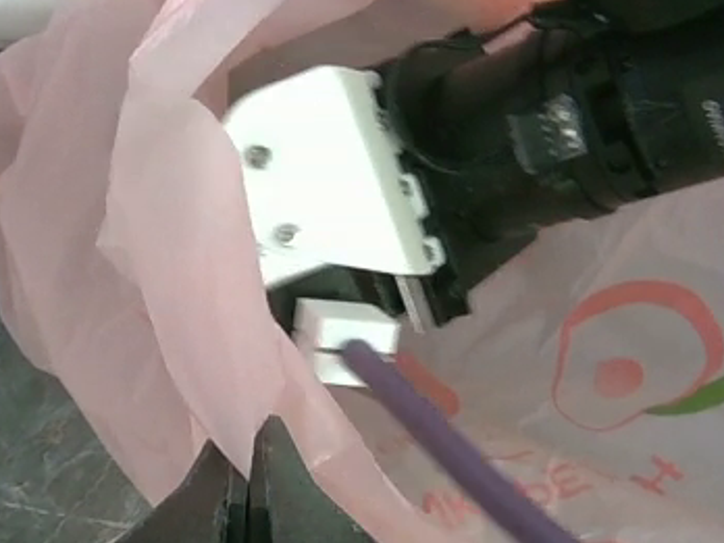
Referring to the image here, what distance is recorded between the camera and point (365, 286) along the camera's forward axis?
0.209 m

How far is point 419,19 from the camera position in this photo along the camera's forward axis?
0.236m

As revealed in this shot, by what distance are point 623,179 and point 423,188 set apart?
0.164 feet

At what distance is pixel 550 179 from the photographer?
223 mm

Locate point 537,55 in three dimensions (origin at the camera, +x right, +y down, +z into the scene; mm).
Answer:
(44, -55, 218)

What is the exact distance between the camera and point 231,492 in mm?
103

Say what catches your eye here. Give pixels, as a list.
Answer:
- pale pink crinkly plastic bag [102,248]

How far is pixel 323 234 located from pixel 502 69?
0.070m

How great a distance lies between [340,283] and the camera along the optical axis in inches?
7.94

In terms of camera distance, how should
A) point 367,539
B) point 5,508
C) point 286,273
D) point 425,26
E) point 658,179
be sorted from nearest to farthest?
point 367,539 → point 286,273 → point 658,179 → point 425,26 → point 5,508

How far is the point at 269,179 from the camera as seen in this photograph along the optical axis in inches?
7.56

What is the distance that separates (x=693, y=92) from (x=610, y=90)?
0.018 meters

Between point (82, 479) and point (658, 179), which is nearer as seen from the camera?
point (658, 179)

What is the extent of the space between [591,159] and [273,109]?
0.082 m

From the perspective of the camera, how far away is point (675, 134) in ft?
0.675

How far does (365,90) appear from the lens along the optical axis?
8.34 inches

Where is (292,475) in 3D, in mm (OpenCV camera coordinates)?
(-10, 28, 110)

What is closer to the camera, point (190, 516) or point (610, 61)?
point (190, 516)
